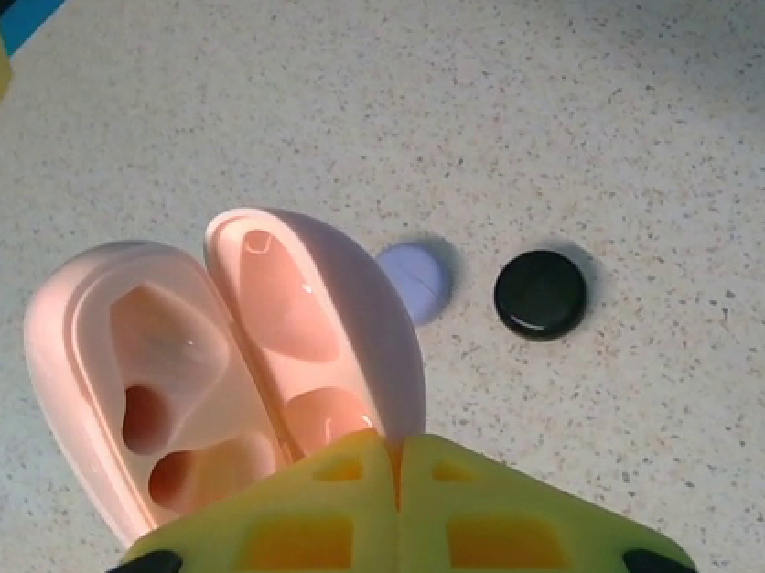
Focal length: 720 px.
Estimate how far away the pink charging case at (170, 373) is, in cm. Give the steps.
Real size ≈ 4.6 cm
Edges: (48, 421), (392, 288)
Size in the image = sqrt((392 - 48)^2 + (421 - 288)^2) = 369 px
Depth = focal length * real size / size in the image = 720 * 4.6 / 369 = 9.0 cm
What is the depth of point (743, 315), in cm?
35.5
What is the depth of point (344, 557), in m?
0.070
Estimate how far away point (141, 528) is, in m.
0.087
